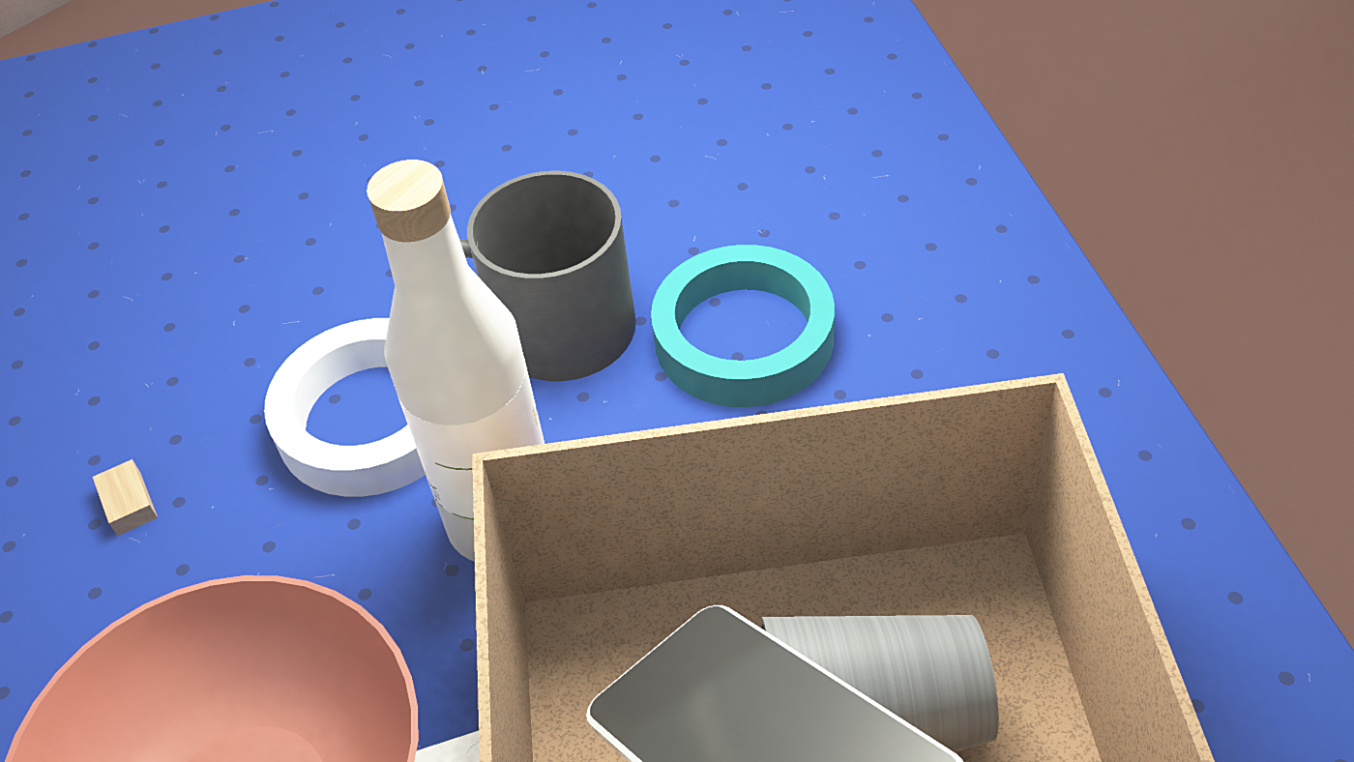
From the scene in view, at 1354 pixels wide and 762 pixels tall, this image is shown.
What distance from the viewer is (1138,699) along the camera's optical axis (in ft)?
1.82

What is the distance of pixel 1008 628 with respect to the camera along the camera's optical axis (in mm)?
666

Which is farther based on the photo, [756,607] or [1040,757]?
[756,607]

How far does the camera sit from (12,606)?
71.9 cm

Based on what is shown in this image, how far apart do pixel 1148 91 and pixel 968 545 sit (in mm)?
1846

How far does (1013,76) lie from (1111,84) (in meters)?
0.16

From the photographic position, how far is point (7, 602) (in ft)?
2.37

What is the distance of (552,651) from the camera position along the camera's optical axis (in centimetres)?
67.6

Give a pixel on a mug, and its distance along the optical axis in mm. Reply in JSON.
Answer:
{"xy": [551, 238], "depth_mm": 816}

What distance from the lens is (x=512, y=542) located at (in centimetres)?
65.4

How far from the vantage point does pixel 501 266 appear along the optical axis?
807mm

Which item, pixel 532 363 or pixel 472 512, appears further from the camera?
pixel 532 363

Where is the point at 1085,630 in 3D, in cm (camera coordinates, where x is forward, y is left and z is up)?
(61.7, -18.0, -10.9)

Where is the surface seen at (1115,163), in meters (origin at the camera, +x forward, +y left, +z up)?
(2.227, -0.696, 0.345)

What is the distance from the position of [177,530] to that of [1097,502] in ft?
1.54

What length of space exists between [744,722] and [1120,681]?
0.526 feet

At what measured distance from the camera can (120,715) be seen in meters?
0.65

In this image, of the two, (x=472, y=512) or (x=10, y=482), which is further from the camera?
(x=10, y=482)
